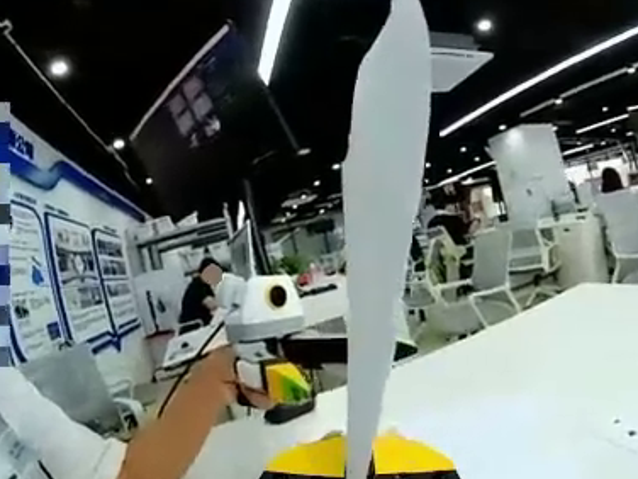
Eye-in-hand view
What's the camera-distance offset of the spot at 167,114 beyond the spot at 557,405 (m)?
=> 0.56
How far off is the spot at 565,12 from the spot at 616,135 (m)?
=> 3.06
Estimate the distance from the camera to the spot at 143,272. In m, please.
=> 4.66
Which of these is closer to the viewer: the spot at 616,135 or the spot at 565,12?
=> spot at 565,12
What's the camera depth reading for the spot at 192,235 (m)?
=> 4.94
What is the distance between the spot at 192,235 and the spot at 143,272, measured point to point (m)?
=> 0.90
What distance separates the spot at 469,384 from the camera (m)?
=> 0.52
